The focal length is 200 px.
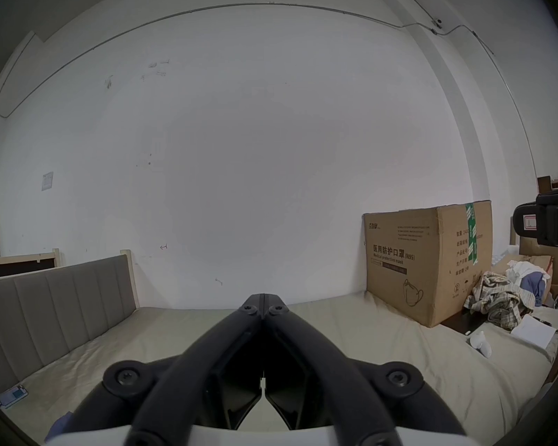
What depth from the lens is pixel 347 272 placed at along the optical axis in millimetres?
1186

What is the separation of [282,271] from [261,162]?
2.174ft

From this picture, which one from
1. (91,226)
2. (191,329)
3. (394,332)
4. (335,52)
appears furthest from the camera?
(335,52)

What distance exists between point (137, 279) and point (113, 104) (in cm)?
141.7

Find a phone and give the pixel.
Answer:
(13, 393)

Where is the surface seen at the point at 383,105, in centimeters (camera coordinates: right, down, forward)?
(83.6, -88.7, 121.9)

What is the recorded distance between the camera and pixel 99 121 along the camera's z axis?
3.286 feet

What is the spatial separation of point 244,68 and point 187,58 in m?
0.517

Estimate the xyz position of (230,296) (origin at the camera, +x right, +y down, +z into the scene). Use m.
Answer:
(-0.286, 0.449, 1.113)

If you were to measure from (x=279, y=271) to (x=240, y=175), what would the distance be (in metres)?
0.614

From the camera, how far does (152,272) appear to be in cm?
106.3

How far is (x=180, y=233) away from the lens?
1087mm

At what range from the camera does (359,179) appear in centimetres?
119.4

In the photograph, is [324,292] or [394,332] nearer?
[394,332]

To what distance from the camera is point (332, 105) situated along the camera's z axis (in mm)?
1180

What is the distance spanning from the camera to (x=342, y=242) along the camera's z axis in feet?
3.879

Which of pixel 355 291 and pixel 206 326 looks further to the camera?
pixel 355 291

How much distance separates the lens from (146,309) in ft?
3.237
